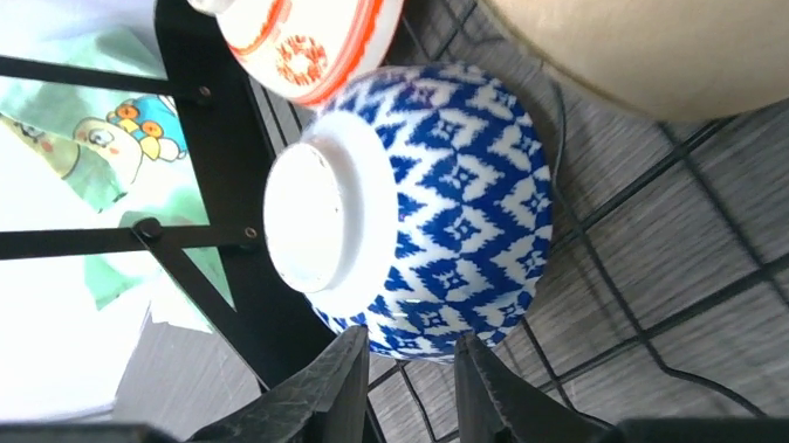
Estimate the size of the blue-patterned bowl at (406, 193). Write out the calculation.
Physical size ≈ 9.6 cm
Opposite edges: (407, 68), (407, 358)
Size in the image = 358 − 68 = 290 px
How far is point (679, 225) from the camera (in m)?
0.153
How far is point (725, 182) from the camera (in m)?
0.142
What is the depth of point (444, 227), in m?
0.146
